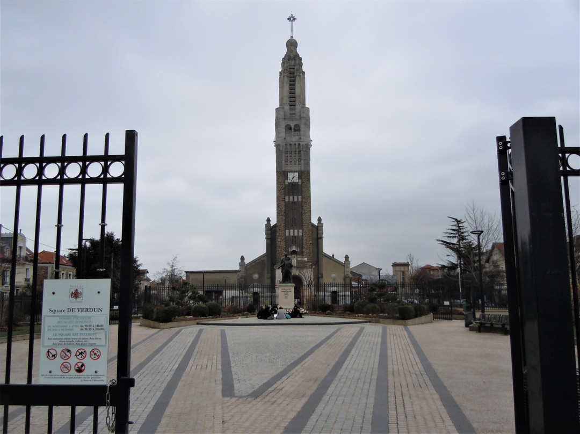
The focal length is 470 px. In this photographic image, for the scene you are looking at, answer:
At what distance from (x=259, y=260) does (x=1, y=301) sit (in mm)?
51243

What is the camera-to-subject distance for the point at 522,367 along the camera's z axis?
163 inches

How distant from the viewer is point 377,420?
251 inches

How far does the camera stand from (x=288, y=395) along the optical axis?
25.6 feet

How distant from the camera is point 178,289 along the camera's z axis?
32.2 meters

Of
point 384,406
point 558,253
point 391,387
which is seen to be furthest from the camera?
point 391,387

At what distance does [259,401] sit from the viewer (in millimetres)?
7371

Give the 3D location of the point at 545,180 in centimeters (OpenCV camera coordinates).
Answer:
(206, -30, 383)

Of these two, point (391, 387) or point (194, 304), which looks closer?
point (391, 387)

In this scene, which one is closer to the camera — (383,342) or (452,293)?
(383,342)

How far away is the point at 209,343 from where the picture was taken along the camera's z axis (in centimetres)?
1530

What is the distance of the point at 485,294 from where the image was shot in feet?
116

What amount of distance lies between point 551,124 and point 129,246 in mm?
3806

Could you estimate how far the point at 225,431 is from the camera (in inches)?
231

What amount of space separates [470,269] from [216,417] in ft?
119

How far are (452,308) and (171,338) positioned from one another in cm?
2637

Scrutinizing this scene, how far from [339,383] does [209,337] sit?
9.34 metres

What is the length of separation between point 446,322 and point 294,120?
51.0 m

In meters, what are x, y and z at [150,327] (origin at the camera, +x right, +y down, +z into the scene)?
(-6.96, 5.51, 23.70)

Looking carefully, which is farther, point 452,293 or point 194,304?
point 452,293

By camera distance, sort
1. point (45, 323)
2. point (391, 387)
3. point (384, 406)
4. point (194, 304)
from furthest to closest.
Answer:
point (194, 304) → point (391, 387) → point (384, 406) → point (45, 323)

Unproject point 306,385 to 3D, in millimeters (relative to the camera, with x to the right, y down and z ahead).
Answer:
(306, 3042, 8570)

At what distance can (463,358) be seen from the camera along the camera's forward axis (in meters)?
12.0
